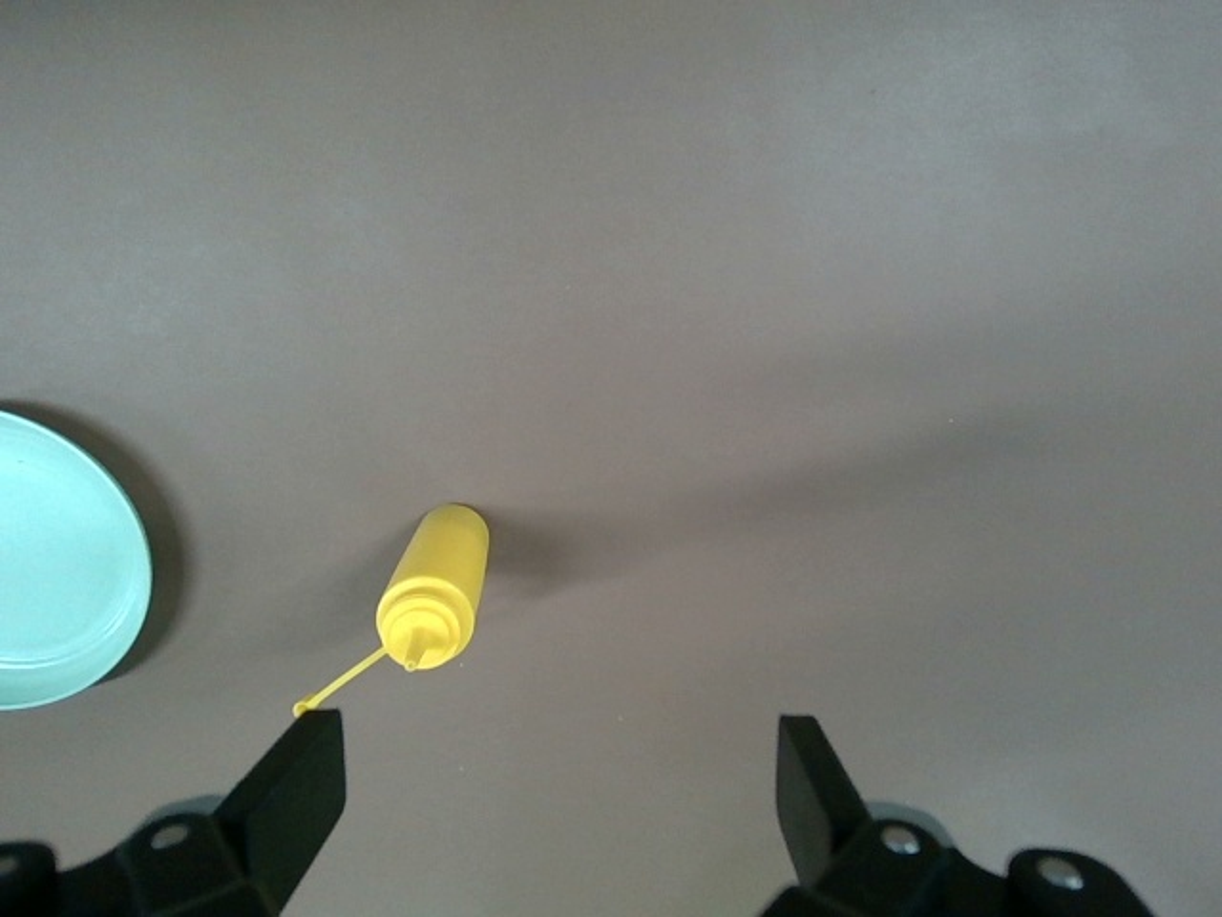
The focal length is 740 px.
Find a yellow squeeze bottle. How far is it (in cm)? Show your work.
Position in the image: (430, 600)
Edge pixels: (379, 609), (450, 658)
Size in the image = √((450 − 379)² + (658 − 609)²) = 86 px
Physical size ≈ 4.3 cm
Distance = focal length × physical size ÷ size in the image = 740 × 4.3 ÷ 86 = 37.0 cm
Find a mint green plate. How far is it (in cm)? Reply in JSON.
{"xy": [73, 545], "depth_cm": 47.1}
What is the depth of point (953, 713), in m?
0.558
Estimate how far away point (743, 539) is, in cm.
51.2
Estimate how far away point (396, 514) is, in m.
0.490
